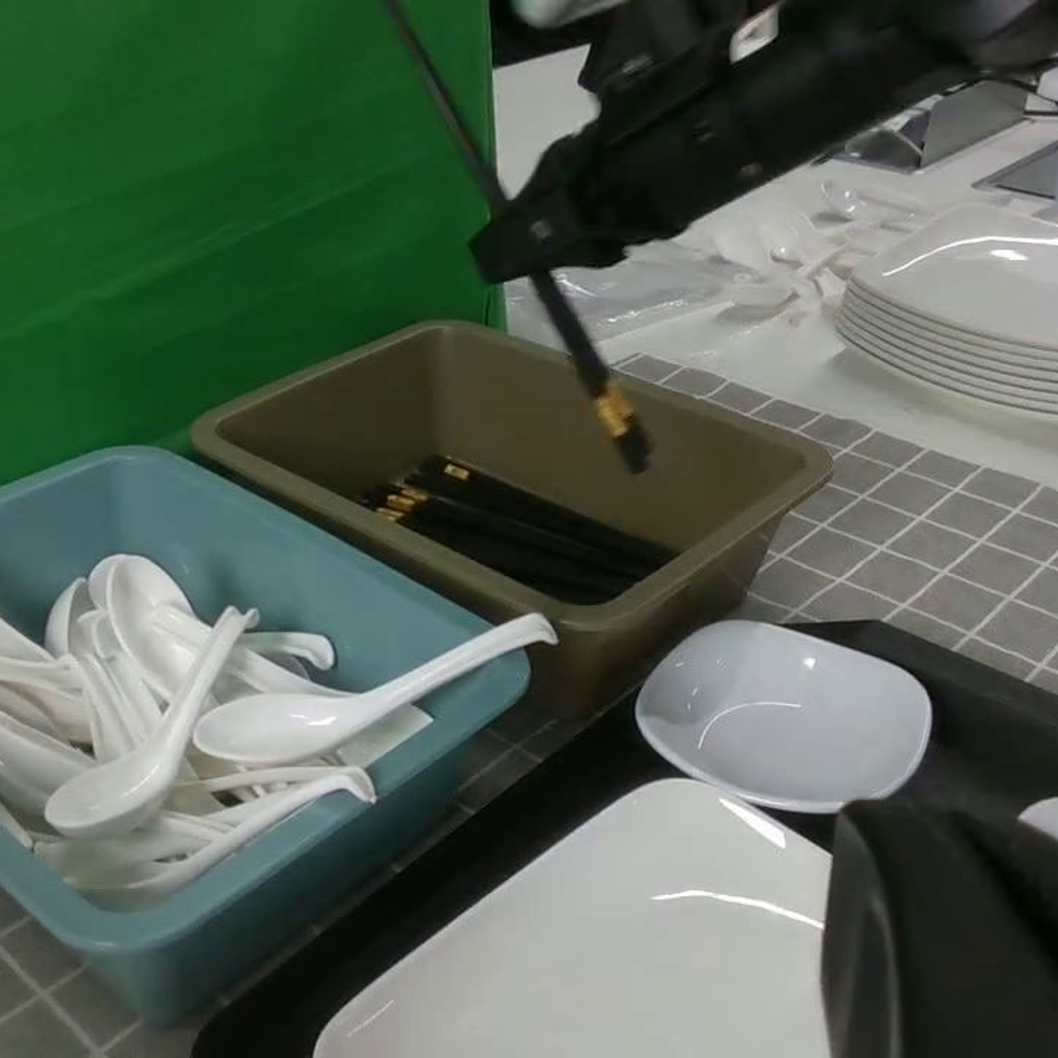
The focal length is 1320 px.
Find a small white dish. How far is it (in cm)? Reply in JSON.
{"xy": [782, 717], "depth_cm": 66.3}
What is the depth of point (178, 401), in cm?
77.4
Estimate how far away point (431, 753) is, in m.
0.53
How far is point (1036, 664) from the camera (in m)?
0.72
